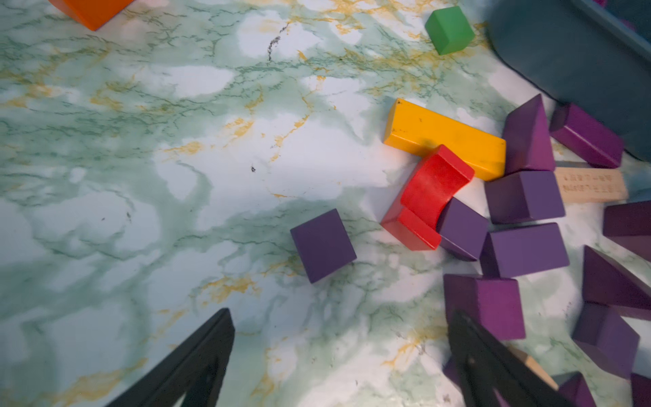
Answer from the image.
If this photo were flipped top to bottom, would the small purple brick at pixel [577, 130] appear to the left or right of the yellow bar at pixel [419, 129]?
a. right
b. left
a. right
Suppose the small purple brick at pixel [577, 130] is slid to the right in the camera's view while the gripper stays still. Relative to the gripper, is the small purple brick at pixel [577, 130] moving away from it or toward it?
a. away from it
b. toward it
a. away from it
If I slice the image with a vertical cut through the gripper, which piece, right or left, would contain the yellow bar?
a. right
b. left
a. right
